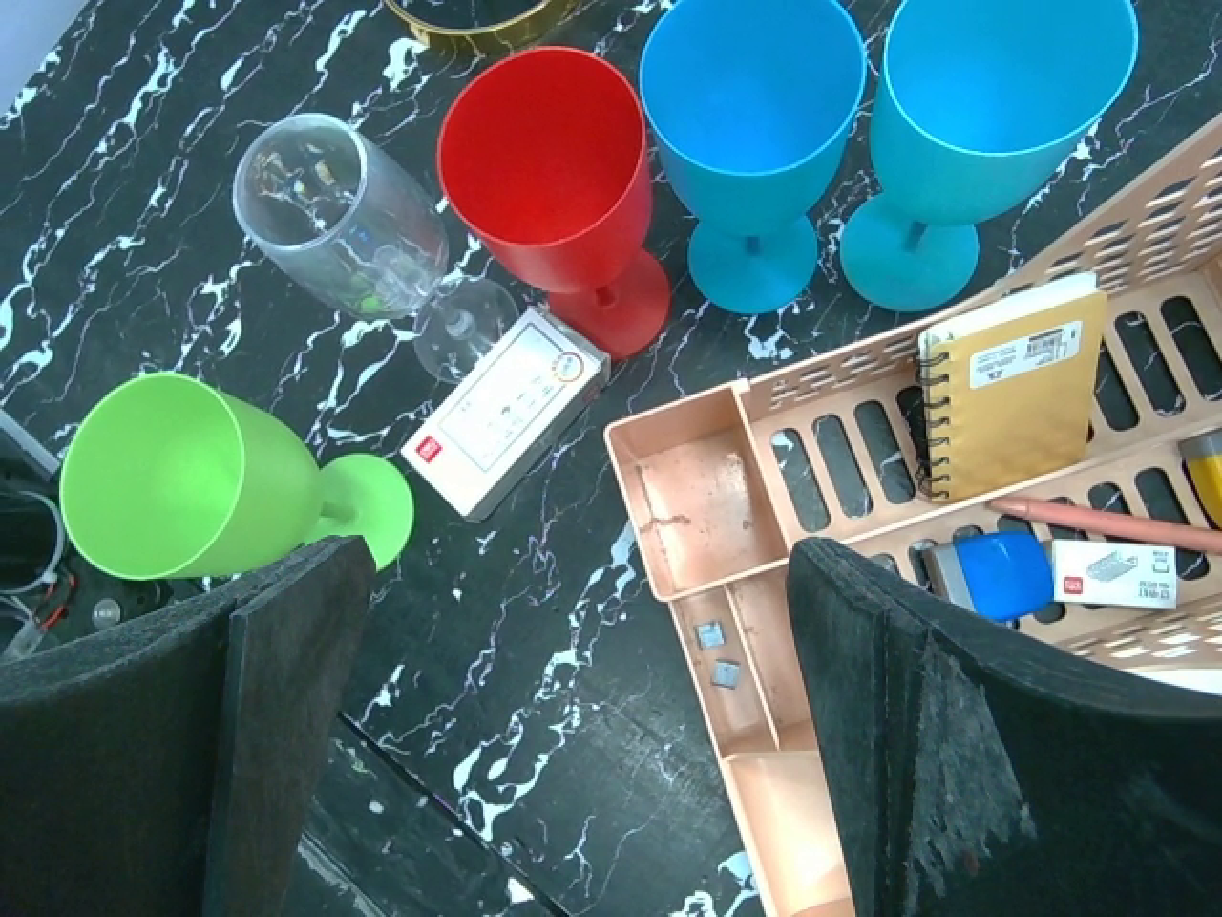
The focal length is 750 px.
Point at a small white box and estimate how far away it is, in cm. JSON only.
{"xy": [541, 373], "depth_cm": 41.2}
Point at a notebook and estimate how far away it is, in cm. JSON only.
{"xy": [1007, 367], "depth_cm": 33.7}
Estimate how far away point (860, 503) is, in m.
0.404
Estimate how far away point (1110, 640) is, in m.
0.344
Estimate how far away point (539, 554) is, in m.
0.433
